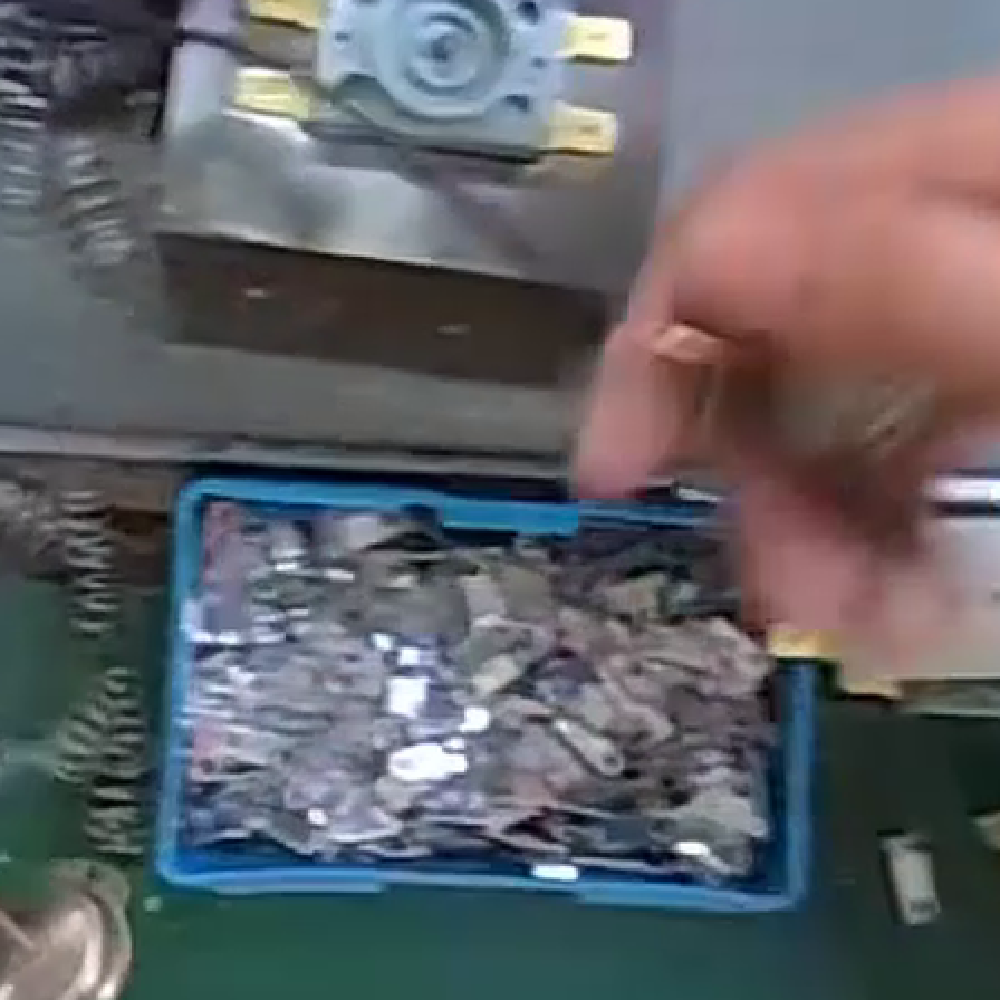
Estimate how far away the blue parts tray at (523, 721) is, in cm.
30.6
